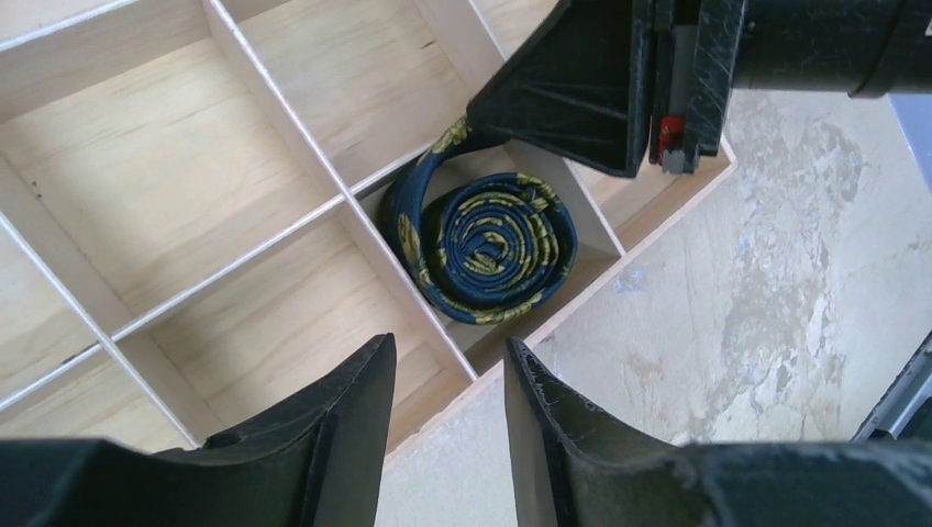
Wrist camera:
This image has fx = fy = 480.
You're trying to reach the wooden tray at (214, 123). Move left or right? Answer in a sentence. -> Pretty sure it's left.
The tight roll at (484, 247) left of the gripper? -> No
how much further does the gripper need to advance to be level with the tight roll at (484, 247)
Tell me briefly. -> About 89 millimetres along the axis.
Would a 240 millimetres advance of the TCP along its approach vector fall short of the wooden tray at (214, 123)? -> No
